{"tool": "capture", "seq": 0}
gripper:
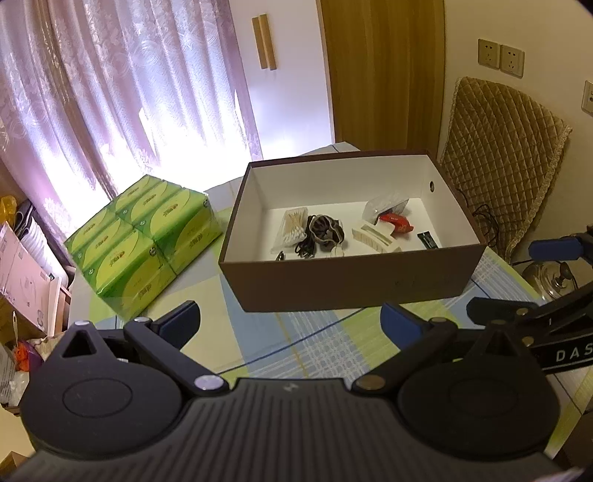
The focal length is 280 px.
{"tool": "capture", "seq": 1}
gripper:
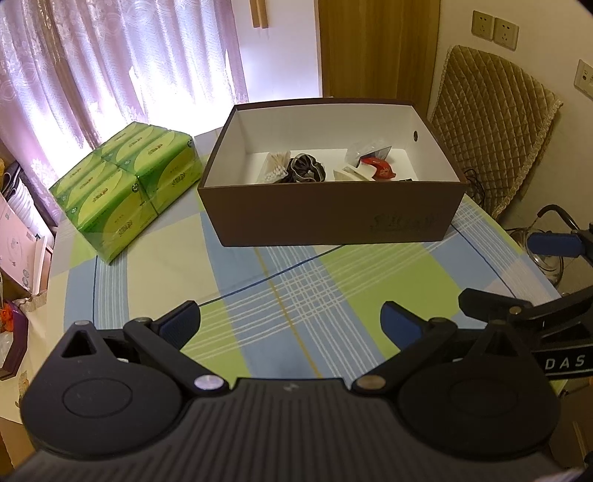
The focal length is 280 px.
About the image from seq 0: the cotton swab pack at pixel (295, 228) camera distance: 480 millimeters
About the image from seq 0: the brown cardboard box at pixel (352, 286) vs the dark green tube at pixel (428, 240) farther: the dark green tube
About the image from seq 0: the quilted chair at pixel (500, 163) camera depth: 651 millimeters
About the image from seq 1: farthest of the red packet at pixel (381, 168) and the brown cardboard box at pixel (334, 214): the red packet
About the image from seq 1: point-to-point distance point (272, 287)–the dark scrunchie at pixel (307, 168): 204 millimeters
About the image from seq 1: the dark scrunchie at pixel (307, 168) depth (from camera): 444 millimeters
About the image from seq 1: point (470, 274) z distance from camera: 335 millimeters
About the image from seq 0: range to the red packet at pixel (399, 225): 435 millimeters
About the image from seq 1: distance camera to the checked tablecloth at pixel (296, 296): 350 millimeters
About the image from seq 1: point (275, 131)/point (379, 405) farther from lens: point (275, 131)
